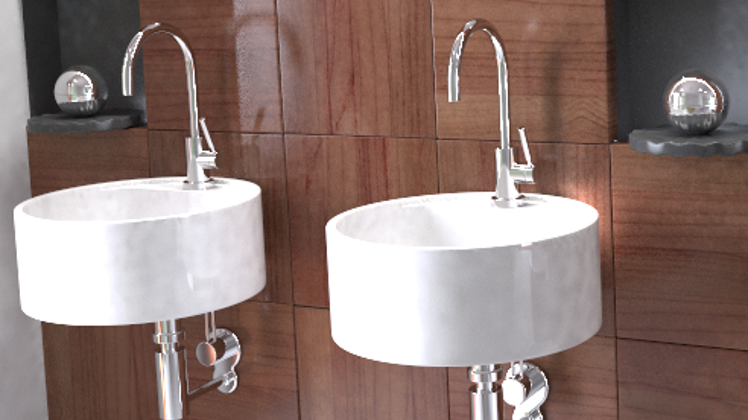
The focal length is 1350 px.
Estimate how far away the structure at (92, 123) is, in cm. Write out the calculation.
Opposite edges: (26, 125), (143, 119)
True size ≈ 23.1 cm
Size in the image = sqrt((143 - 26)^2 + (125 - 119)^2) = 117 px
Distance = focal length * true size / size in the image = 1350 * 23.1 / 117 = 266.5 cm
